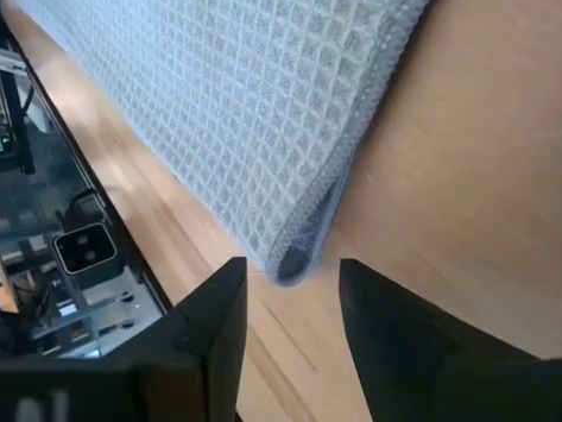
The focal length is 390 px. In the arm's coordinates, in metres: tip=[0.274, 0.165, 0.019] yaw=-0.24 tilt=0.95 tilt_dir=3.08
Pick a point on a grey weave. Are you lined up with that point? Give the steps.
Grey weave: pixel (242, 76)
Spot straight below the gripper: (368, 241)
Offset right in the image ≈ -0.062 m
Offset up in the image ≈ 0.043 m
Image right, in the arm's axes = (cos(yaw), sin(yaw)) = (cos(-0.24), sin(-0.24)) = (0.971, -0.238)
Image up, in the arm's axes = (-sin(yaw), cos(yaw)) = (0.238, 0.971)
Move = offset right · image right + offset up · image up = -0.062 · (0.971, -0.238) + 0.043 · (0.238, 0.971) = (-0.050, 0.057) m
Target = tip + move = (0.274, 0.165) + (-0.050, 0.057) = (0.224, 0.222) m
Length of the move = √((-0.050)² + 0.057²) = 0.076 m
Lined up (within 0.02 m)? 0.076 ≥ 0.02, so no
